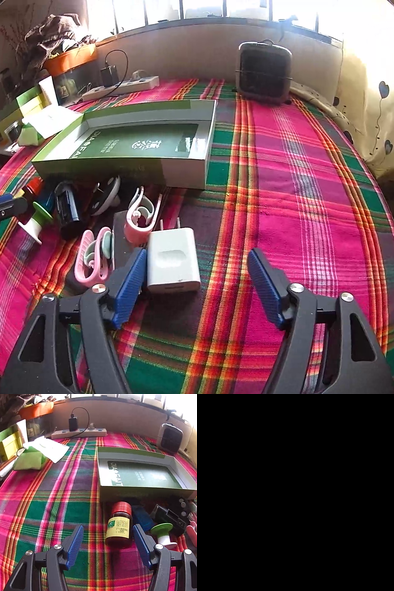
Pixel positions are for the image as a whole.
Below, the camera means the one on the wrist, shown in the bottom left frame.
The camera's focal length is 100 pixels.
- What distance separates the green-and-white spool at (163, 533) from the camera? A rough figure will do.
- 4 inches
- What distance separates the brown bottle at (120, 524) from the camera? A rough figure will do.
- 4 inches
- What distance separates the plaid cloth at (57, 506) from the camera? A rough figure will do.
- 6 inches
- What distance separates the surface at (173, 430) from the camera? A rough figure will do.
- 12 inches
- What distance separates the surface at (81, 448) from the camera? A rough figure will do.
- 12 inches
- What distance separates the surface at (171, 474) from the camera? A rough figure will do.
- 9 inches
